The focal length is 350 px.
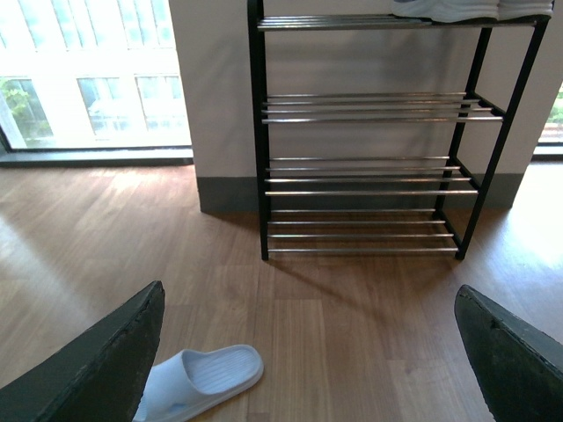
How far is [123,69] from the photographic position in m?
1.248

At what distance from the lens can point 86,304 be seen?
0.758m

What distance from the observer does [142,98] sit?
1294 mm

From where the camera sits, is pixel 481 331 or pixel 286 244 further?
pixel 286 244

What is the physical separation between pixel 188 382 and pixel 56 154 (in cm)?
120.8

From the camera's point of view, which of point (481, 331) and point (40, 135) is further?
point (40, 135)

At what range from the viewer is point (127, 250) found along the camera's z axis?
0.912 meters

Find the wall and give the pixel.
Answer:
(219, 98)

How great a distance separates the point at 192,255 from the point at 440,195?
0.722m

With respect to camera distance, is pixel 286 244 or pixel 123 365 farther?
pixel 286 244

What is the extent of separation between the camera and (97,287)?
799mm

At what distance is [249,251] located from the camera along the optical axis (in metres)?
0.899

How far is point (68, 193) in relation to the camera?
1166 millimetres

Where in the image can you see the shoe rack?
(370,167)

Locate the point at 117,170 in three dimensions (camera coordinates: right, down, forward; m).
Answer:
(-0.615, -0.165, 1.304)

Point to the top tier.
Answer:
(352, 23)

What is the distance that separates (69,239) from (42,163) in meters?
0.581

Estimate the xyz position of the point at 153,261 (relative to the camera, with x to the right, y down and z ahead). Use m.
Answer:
(-0.320, 0.116, 0.873)

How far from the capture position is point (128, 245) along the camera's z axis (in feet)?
3.038

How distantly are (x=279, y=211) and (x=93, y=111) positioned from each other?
860 millimetres
